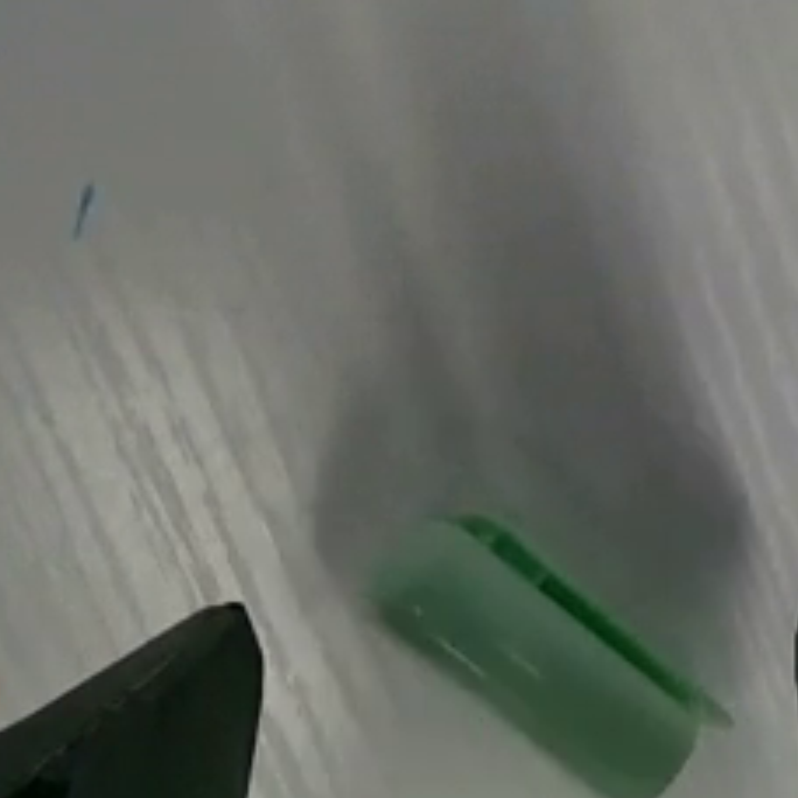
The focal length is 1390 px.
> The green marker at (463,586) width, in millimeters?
Somewhere near 17 mm.
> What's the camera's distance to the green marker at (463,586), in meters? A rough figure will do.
The green marker at (463,586) sits about 0.15 m away.
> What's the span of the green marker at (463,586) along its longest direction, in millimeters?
It measures roughly 41 mm.
